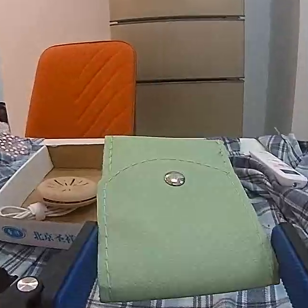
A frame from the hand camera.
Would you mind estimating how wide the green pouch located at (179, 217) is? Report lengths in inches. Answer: 3 inches
